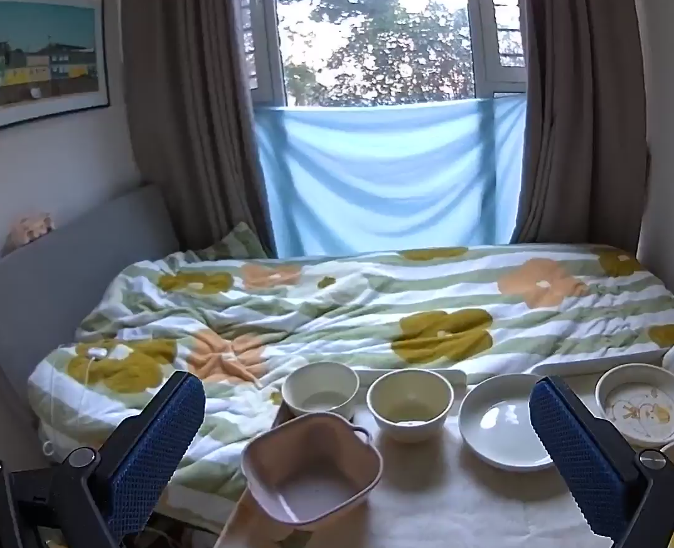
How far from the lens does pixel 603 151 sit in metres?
1.260

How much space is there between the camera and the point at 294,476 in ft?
1.499

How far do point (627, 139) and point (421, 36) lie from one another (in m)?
0.978

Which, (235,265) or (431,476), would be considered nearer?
(431,476)

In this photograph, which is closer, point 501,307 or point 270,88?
point 501,307

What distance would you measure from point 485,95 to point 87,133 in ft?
5.449

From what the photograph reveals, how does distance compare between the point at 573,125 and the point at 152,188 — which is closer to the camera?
the point at 573,125

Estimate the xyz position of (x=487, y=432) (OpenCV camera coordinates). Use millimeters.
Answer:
(204, 222, 477)

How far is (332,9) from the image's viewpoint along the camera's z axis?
141.4 centimetres

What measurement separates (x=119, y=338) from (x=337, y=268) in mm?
763

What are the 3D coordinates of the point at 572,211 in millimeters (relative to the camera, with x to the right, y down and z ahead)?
(977, -262, 1393)

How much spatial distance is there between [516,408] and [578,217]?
1.253 m

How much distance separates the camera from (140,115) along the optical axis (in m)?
1.475

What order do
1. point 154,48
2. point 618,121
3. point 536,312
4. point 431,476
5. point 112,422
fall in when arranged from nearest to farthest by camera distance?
point 431,476
point 112,422
point 536,312
point 618,121
point 154,48

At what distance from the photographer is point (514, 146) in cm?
148.9

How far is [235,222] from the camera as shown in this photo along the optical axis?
1.746 m

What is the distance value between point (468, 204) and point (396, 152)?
39.7 cm

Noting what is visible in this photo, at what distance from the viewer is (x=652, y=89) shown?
1015 millimetres

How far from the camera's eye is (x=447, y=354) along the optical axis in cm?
92.1

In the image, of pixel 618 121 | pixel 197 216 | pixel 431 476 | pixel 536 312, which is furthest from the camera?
pixel 197 216

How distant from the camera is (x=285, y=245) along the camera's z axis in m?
1.869

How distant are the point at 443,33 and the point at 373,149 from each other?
0.615 meters

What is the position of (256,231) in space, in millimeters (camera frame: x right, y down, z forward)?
(-381, -197, 1797)
